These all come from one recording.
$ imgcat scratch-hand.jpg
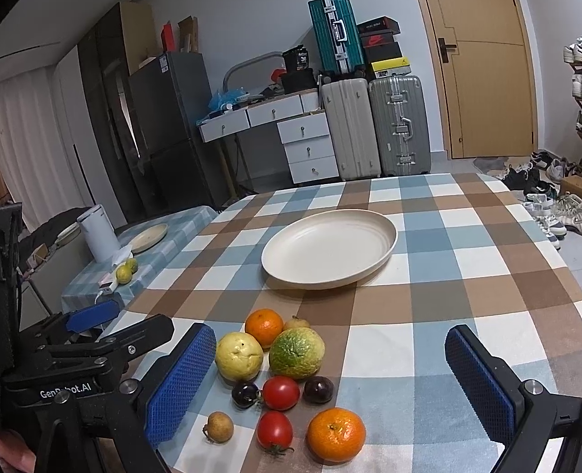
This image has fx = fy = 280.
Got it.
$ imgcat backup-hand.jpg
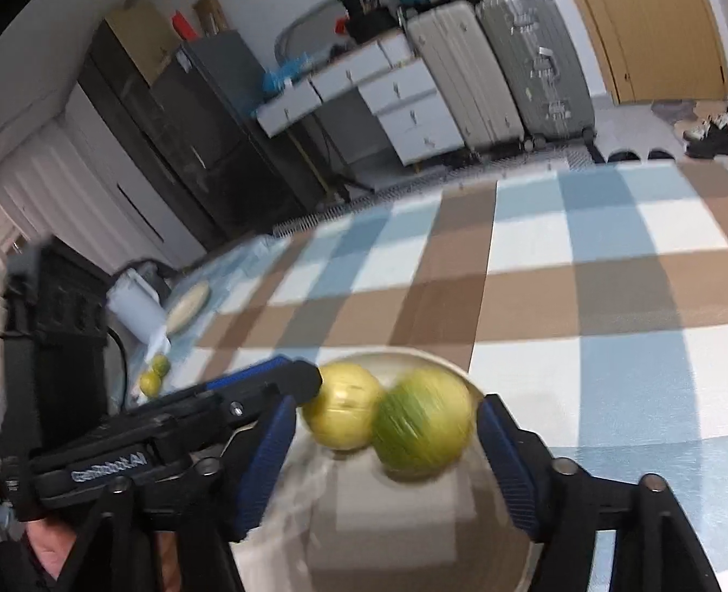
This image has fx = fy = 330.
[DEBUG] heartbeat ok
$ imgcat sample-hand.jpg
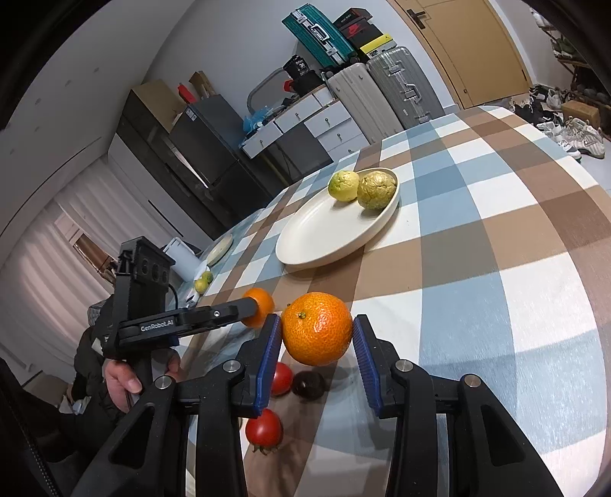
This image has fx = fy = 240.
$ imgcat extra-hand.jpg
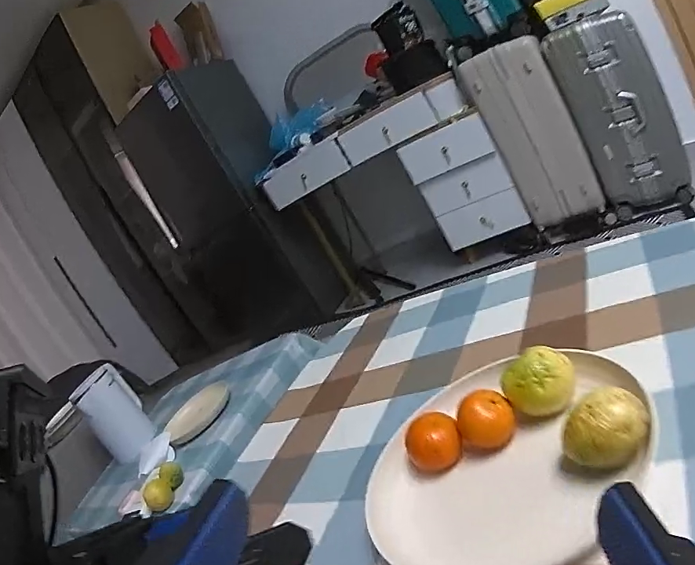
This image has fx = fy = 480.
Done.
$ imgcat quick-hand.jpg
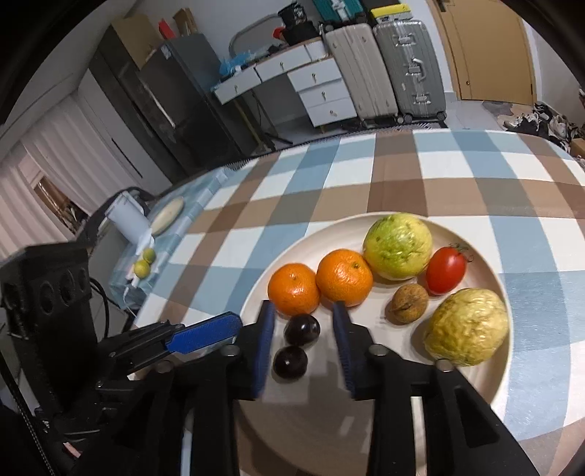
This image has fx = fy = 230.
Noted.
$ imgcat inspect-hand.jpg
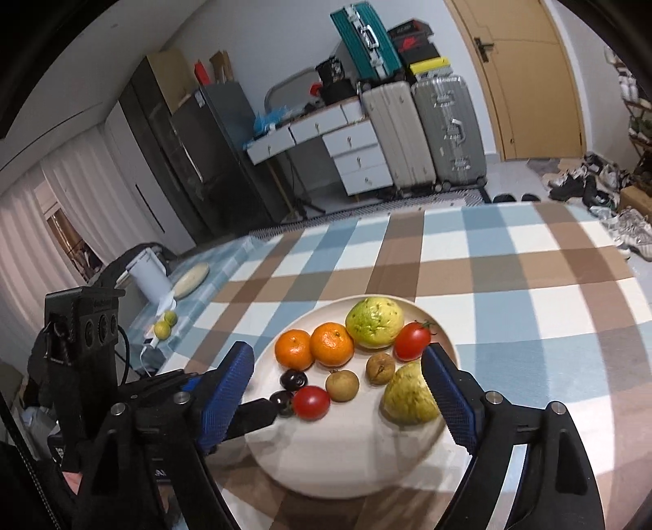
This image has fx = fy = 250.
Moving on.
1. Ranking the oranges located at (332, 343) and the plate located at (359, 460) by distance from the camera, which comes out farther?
The oranges.
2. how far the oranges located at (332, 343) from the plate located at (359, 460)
107 millimeters.
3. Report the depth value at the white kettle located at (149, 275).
885 millimeters.
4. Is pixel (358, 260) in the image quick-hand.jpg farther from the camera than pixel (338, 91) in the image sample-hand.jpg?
No.
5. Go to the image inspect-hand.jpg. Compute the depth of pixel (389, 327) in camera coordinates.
212 millimeters.
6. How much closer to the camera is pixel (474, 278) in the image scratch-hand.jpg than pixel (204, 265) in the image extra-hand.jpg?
2294 millimeters.
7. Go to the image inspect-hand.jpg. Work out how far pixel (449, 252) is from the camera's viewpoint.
309 millimeters.
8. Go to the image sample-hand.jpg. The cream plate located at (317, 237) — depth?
343 millimeters.
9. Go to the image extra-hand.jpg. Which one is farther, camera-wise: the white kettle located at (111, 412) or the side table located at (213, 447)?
The white kettle.
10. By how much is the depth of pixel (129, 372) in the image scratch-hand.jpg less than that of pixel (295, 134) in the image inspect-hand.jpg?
1250 millimeters.
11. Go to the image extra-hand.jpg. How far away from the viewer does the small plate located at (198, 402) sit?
1071 millimeters.
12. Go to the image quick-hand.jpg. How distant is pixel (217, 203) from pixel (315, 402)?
385 millimeters.
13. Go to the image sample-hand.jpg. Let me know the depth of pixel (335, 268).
270 millimeters.
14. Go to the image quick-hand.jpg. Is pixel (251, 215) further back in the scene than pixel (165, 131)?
No.
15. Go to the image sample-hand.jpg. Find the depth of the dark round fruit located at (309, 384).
156 millimeters.
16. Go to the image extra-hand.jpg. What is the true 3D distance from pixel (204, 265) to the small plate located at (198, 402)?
1608 millimeters.
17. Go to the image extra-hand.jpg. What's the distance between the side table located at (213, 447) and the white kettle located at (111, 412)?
421 millimeters.
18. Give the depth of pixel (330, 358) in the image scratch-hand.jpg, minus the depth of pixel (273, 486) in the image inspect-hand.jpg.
92 millimeters.
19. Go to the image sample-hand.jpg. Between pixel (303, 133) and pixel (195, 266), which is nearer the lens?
Pixel (195, 266).
